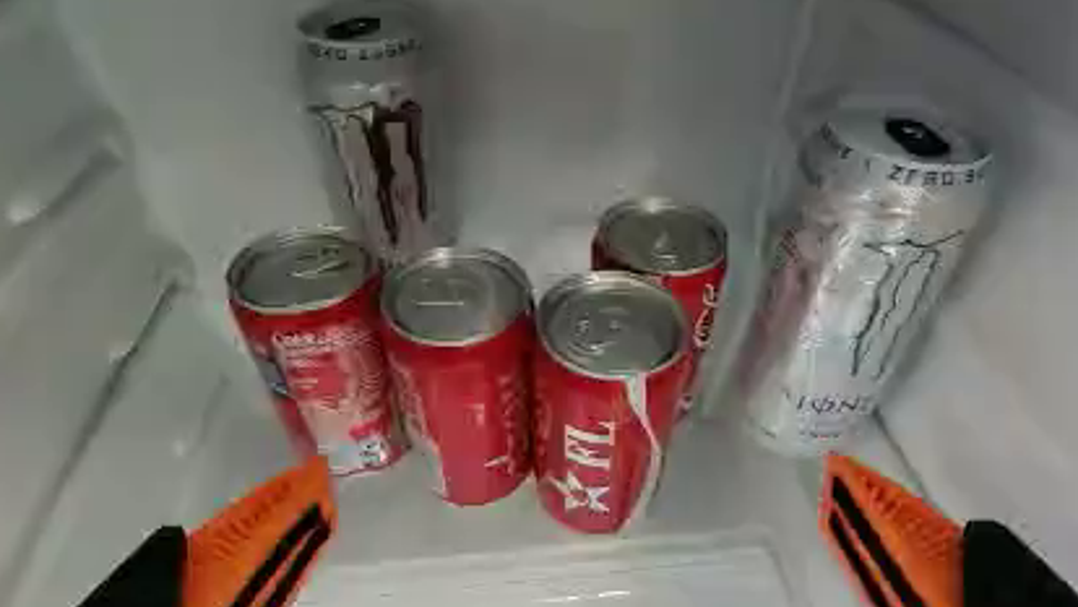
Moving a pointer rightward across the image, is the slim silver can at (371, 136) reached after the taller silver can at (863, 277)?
No

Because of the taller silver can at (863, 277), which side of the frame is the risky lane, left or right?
Right

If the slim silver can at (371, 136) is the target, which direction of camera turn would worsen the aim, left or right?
Right

